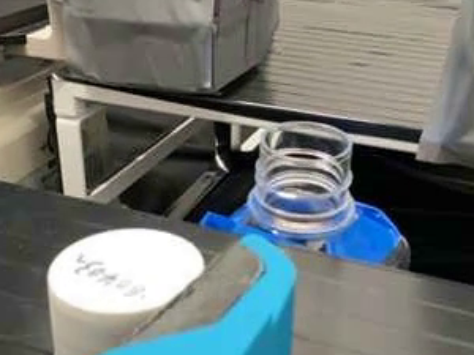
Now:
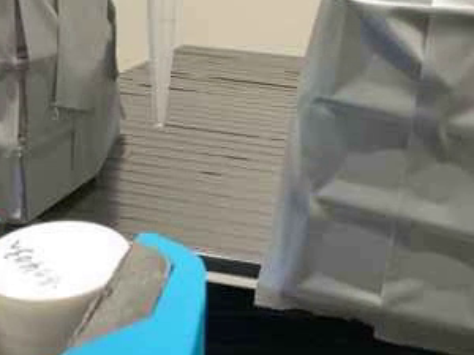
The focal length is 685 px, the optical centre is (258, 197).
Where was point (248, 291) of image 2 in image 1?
[410, 154]
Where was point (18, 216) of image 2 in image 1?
[209, 86]
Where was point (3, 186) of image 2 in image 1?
[197, 60]
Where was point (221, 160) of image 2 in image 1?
[367, 54]
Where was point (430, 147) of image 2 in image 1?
out of view
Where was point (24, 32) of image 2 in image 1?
out of view
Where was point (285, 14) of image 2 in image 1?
out of view
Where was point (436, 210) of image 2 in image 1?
out of view
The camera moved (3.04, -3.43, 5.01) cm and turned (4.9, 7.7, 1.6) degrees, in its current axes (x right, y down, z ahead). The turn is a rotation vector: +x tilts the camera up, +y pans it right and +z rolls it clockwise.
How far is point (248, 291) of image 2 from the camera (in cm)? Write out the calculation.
Match in image 1: (410, 154)
Lens distortion: small
With the camera's turn undone = (410, 154) rotated by (-4.9, -7.7, -1.6) degrees = (315, 210)
Disparity in y = 210 - 291 = -81 px
Pixels from centre = 210 - 197 = 13 px
Depth = (focal length * move down - pixels from centre * move ahead) / disparity = (685 * (-3.43) - 13 * 5.01) / (-81) = (-2349.55 - 65.13) / (-81) = -2414.68 / (-81) = 29.8 cm
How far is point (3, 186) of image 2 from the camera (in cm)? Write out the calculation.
Match in image 1: (197, 60)
Lens distortion: small
With the camera's turn undone = (197, 60) rotated by (-4.9, -7.7, -1.6) degrees = (101, 121)
Disparity in x = 101 - 3 = 98 px
Pixels from centre = 101 - 258 = -157 px
Depth = (focal length * move right - pixels from centre * move ahead) / disparity = (685 * 3.04 - (-157) * 5.01) / 98 = (2082.4 - (-786.57)) / 98 = 2868.97 / 98 = 29.3 cm
